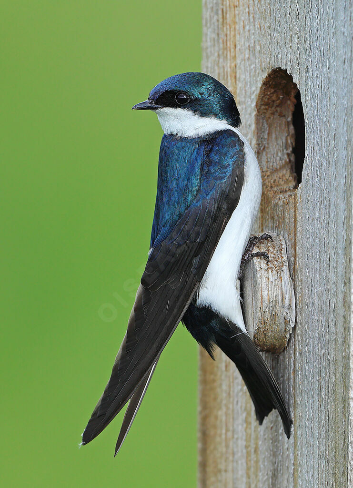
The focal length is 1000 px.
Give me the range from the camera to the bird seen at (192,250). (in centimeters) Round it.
~34cm
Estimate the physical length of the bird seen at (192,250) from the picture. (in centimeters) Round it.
~13cm
